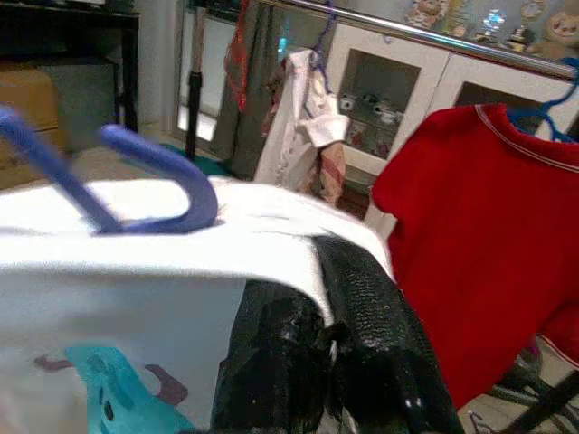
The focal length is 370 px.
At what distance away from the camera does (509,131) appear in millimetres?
542

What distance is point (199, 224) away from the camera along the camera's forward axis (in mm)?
84

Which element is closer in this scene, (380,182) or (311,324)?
(311,324)

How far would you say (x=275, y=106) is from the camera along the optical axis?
2.641 ft

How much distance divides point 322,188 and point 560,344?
0.400 m

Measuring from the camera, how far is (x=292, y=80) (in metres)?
0.698

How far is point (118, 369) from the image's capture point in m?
0.144

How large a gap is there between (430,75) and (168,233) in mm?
1145

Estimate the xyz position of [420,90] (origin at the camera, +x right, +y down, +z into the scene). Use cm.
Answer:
(39.5, -37.2, 108.6)

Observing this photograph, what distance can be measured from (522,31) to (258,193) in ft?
4.546

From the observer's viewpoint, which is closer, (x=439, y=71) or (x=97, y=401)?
(x=97, y=401)

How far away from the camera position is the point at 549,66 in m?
0.497

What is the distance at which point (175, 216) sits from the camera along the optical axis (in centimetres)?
8.6

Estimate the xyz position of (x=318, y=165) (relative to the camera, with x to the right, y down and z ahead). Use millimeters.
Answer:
(49, -81, 594)

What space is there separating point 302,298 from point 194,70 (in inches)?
29.98

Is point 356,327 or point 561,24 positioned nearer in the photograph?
point 356,327

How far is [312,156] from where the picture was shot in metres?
0.614

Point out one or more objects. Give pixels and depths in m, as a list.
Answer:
- curled purple hook (203,197): 0.079 m
